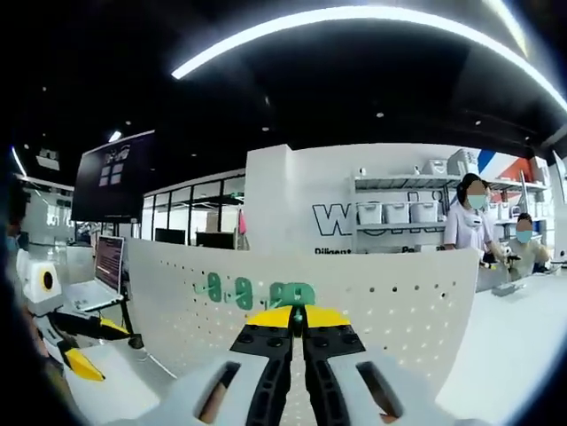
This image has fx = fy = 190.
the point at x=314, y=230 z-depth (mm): 2757
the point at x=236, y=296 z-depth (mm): 227
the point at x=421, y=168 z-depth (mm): 2293
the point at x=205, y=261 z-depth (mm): 250
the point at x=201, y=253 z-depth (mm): 253
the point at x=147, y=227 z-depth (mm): 4544
